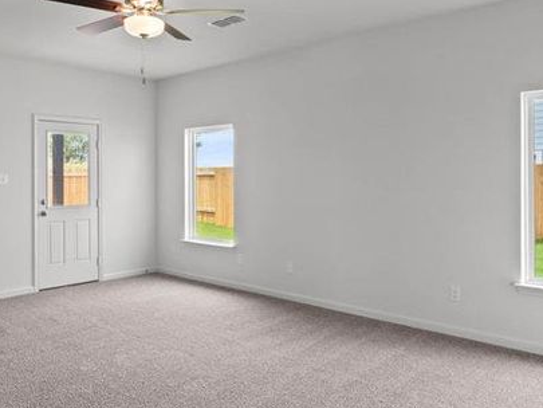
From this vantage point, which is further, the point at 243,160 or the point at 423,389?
the point at 243,160

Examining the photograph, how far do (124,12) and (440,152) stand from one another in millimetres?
2813

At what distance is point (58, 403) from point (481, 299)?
325cm

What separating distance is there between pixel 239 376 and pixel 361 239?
81.6 inches

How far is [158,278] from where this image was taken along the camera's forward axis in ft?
21.9

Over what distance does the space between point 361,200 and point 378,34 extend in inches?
60.2

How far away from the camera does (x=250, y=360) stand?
3881 mm

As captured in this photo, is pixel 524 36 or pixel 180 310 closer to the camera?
pixel 524 36

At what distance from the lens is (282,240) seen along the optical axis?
5792 millimetres

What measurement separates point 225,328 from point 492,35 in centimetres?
320

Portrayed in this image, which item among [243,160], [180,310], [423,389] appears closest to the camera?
[423,389]

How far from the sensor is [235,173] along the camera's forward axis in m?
6.18

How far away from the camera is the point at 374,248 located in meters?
5.07

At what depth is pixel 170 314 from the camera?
16.4 feet

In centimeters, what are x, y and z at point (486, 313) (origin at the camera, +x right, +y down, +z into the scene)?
(165, 85, 446)

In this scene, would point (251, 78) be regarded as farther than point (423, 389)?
Yes

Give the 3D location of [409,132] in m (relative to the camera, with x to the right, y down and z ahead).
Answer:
(1.17, -0.63, 4.79)

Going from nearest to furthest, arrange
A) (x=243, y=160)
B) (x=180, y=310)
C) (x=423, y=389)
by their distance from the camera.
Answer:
(x=423, y=389)
(x=180, y=310)
(x=243, y=160)

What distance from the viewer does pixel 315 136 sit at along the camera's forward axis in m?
5.43

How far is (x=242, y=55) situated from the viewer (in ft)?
18.9

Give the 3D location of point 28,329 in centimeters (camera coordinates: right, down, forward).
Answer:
(-210, 108, 442)

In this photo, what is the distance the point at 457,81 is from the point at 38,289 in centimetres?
475

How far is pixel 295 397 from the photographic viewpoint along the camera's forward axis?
10.7 feet
